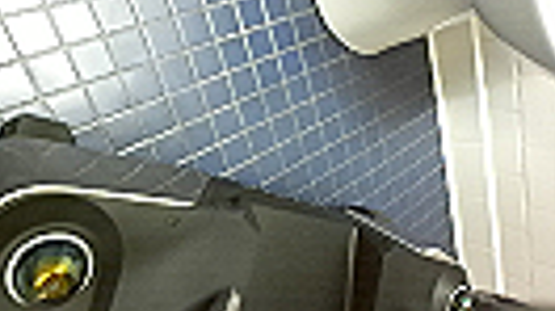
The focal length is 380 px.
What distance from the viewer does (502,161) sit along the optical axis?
0.870 m

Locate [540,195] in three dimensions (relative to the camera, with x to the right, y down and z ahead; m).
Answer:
(0.582, 0.089, 0.831)

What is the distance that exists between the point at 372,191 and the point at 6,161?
0.699 meters

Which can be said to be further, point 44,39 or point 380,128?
point 380,128

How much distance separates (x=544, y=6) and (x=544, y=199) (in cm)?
61.1

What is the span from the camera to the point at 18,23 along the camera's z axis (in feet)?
1.477

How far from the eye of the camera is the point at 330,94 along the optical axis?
2.418 feet

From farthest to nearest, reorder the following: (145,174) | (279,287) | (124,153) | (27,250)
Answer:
(124,153)
(279,287)
(145,174)
(27,250)

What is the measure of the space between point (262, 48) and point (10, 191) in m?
0.473

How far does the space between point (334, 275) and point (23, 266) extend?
1.124 ft

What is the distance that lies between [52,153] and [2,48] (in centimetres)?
22.6

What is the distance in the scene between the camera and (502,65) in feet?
2.566

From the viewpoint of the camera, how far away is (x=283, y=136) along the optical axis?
69.0cm

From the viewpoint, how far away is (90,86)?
504 millimetres

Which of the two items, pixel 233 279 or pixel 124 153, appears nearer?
pixel 233 279

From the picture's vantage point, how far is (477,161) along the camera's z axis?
3.022 feet

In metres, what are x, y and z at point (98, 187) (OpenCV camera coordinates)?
(-0.133, 0.024, 0.280)

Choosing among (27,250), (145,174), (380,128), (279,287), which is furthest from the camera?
(380,128)

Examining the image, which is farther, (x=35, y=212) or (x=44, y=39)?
(x=44, y=39)

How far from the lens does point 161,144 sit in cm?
56.8

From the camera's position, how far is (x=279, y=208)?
44.3cm

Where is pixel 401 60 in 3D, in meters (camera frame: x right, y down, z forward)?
(0.276, -0.211, 0.840)

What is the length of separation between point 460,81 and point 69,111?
31.39 inches
